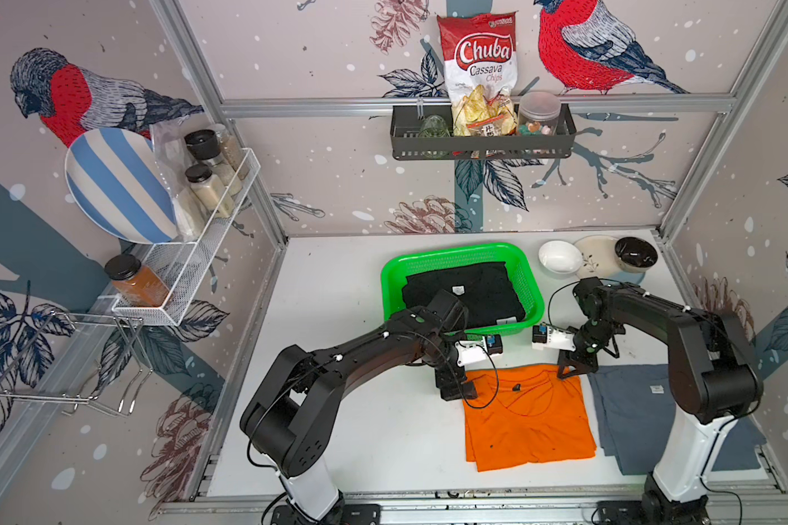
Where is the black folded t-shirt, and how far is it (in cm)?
(485, 295), 107.6 cm
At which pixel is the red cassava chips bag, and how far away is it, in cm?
(483, 102), 84.0 cm
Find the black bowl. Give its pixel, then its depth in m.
(633, 254), 1.130 m
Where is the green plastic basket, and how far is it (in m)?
(394, 272), 1.031 m
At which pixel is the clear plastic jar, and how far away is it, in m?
(539, 109), 0.839 m
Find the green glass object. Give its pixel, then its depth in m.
(435, 124), 0.916 m
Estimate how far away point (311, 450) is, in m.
0.481
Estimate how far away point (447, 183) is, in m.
1.172
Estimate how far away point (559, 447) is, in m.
0.826
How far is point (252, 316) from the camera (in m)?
1.113
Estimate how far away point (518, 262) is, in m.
1.060
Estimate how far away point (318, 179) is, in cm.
113.9
